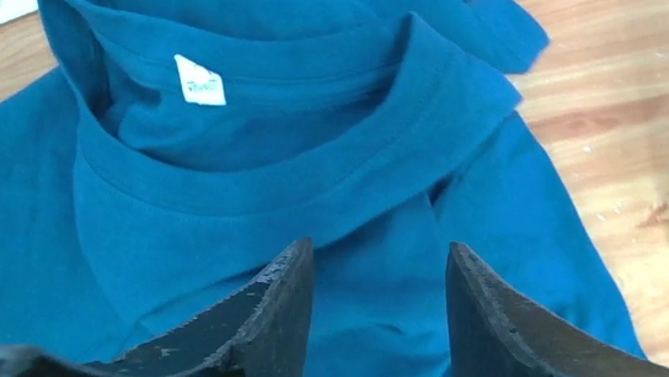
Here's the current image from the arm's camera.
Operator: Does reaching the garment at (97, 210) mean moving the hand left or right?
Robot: left
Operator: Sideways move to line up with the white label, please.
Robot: 7 centimetres to the left
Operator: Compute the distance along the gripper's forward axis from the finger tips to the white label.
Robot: 7 centimetres
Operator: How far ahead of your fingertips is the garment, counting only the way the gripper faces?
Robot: 5 centimetres
